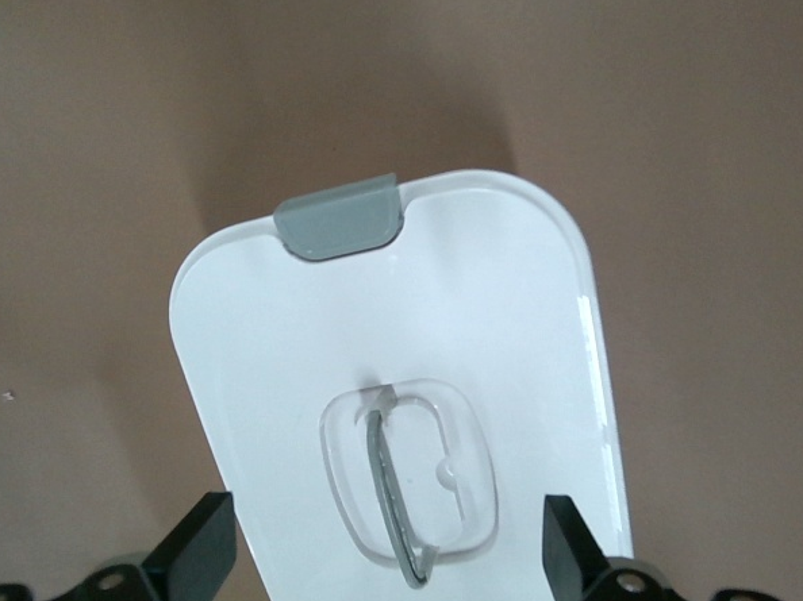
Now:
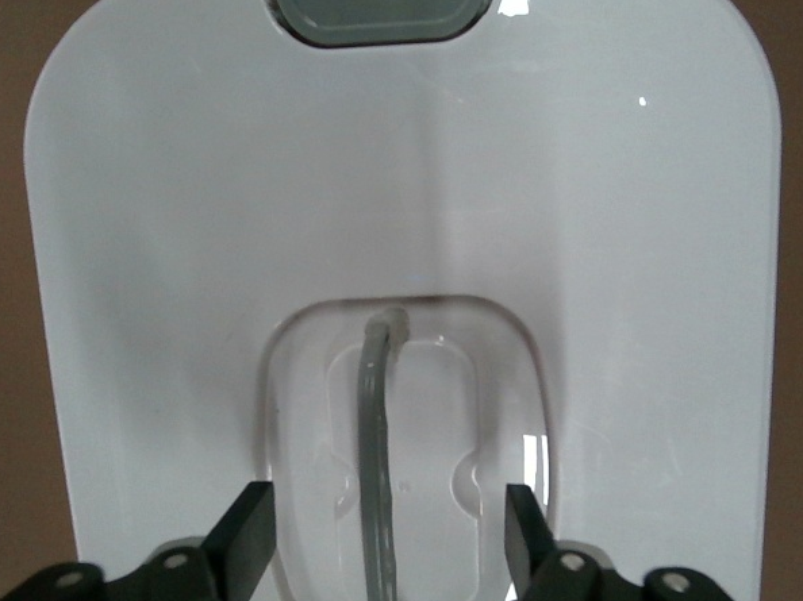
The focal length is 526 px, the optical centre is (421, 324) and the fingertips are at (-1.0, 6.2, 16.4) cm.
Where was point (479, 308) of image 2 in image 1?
[433, 383]
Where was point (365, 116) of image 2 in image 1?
[348, 294]
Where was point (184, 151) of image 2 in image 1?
[253, 327]
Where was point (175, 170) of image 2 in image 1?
[250, 337]
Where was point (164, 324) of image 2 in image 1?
[262, 417]
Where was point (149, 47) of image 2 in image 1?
[224, 277]
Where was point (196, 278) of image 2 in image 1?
[275, 391]
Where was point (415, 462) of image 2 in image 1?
[413, 467]
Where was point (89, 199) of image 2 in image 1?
[209, 359]
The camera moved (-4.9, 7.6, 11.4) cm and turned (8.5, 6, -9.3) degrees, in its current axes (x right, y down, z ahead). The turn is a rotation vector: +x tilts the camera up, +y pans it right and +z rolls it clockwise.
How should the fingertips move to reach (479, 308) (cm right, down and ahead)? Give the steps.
In image 1: (433, 383)
Lens distortion: small
Without the rotation = (433, 383) rotated by (-8.5, -6, 9.3) degrees = (361, 461)
Shift in y = 461 − 308 = 153 px
Pixels from centre = 461 − 324 = 137 px
Depth = (focal length × move down − pixels from centre × move ahead) ÷ shift = (526 × 7.6 − 137 × 11.4) ÷ 153 = (3997.6 − 1561.8) ÷ 153 = 2435.8 ÷ 153 = 15.9 cm
Right of the camera = (x − centre x) × depth ÷ focal length = (479 − 421) × 15.9 ÷ 526 = 1.8 cm
Down from the camera = (y − centre y) × depth ÷ focal length = (308 − 324) × 15.9 ÷ 526 = -0.5 cm
From the fingertips = (right, down, depth) − fingertips = (1.8, -0.5, 15.9) − (-1.0, 6.2, 16.4) = (2.8, -6.7, -0.5) cm
Between the fingers? no
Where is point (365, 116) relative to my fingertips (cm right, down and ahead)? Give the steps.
In image 1: (348, 294)
Lens distortion: small
Without the rotation = (348, 294) rotated by (-8.5, -6, 9.3) degrees = (290, 356)
Shift in y = 356 − 116 = 240 px
Pixels from centre = 356 − 324 = 32 px
Depth = (focal length × move down − pixels from centre × move ahead) ÷ shift = (526 × 7.6 − 32 × 11.4) ÷ 240 = (3997.6 − 364.8) ÷ 240 = 3632.8 ÷ 240 = 15.1 cm
Right of the camera = (x − centre x) × depth ÷ focal length = (365 − 421) × 15.1 ÷ 526 = -1.6 cm
Down from the camera = (y − centre y) × depth ÷ focal length = (116 − 324) × 15.1 ÷ 526 = -6.0 cm
From the fingertips = (right, down, depth) − fingertips = (-1.6, -6.0, 15.1) − (-1.0, 6.2, 16.4) = (-0.6, -12.2, -1.3) cm
Between the fingers? no
